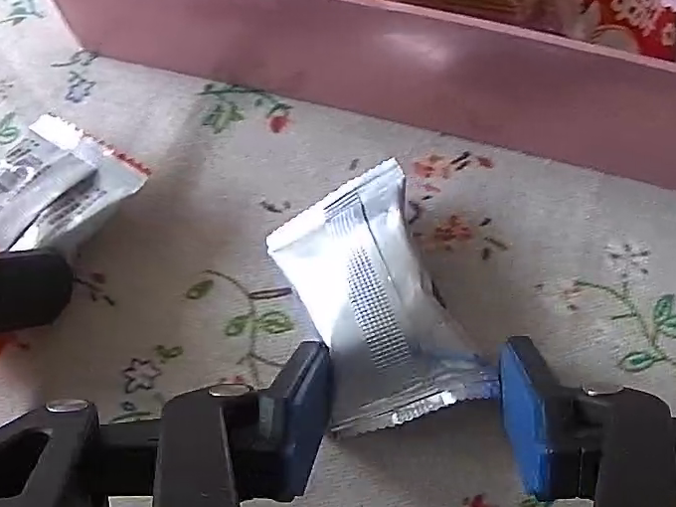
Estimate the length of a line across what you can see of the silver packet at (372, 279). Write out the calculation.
Real size ≈ 4.9 cm
Opposite edges: (340, 185), (420, 418)
Size in pixels = √((420 − 340)² + (418 − 185)²) = 246 px
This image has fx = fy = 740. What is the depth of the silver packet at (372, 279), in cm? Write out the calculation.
Distance = focal length × real size ÷ size in pixels = 740 × 4.9 ÷ 246 = 14.7 cm
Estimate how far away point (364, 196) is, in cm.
14.8
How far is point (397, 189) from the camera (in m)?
0.148
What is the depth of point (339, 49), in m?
0.180
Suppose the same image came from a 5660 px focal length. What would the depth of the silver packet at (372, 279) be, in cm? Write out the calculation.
Distance = focal length × real size ÷ size in pixels = 5660 × 4.9 ÷ 246 = 112.7 cm
